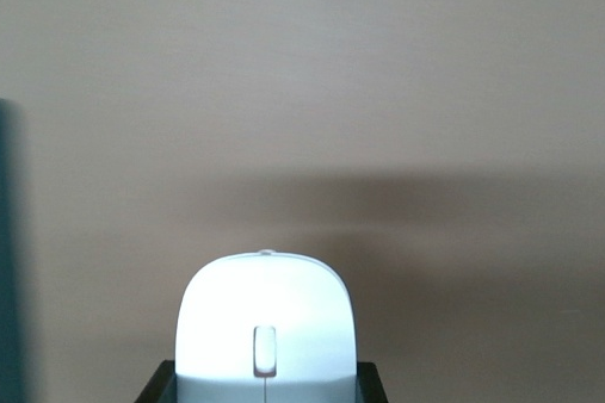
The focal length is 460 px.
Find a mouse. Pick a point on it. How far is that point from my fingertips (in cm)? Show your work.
Where the fingertips would meet: at (267, 384), depth ≈ 16.4 cm
Mouse: at (264, 329), depth ≈ 14.6 cm
Forward = object depth − fingertip depth = 14.6 − 16.4 = -1.8 cm
Right of the fingertips ≈ 0.0 cm
Down from the fingertips ≈ -2.4 cm
Distance = √(forward² + right² + down²) = √((-1.8)² + 0.0² + (-2.4)²) = 3.0 cm
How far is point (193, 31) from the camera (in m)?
0.242
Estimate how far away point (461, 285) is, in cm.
26.3
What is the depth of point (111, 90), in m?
0.253
